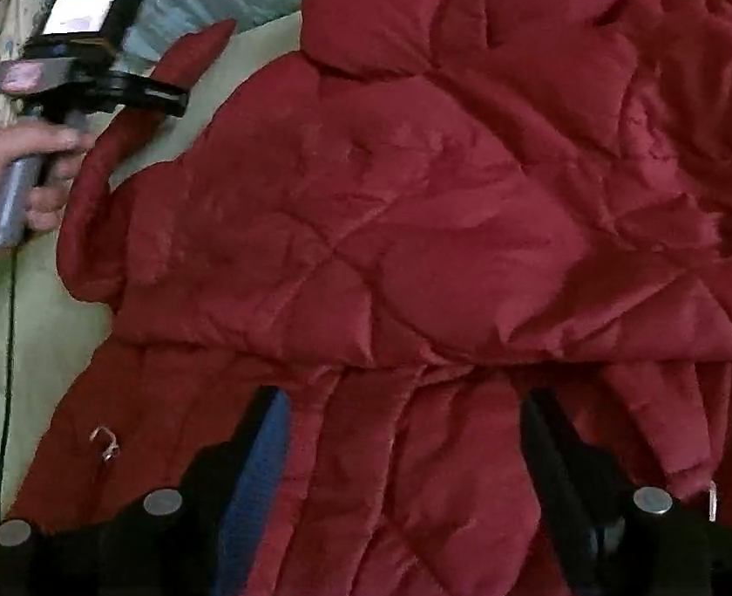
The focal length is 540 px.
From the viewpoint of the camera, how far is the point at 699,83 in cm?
18.7

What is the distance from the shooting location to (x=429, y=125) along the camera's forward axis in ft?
0.87

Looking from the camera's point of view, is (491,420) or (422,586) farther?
(491,420)

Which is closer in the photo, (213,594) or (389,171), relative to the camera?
(213,594)

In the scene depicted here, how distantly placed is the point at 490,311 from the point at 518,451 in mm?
54

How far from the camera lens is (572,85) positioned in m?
0.23

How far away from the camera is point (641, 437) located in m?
0.17

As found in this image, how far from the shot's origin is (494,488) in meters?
0.19

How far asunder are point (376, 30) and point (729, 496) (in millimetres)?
347

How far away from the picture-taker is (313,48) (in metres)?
0.38

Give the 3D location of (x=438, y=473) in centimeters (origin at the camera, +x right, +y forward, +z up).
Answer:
(2.8, 20.0, -6.8)

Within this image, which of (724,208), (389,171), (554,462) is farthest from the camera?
(389,171)

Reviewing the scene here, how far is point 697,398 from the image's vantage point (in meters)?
0.16

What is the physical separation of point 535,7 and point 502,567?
0.981 ft

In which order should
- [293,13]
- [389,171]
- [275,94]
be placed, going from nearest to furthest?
[389,171], [275,94], [293,13]

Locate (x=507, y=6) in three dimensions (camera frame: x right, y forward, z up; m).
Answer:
(0.087, 0.291, 0.181)

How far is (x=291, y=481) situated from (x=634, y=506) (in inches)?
7.24

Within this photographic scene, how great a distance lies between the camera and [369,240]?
0.791 feet

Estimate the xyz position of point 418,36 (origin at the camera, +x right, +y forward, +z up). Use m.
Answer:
(0.034, 0.329, 0.175)

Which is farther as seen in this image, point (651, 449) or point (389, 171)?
point (389, 171)

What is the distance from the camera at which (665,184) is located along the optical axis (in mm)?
205

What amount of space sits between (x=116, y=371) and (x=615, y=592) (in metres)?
0.34

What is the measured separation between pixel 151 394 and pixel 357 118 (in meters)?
0.20
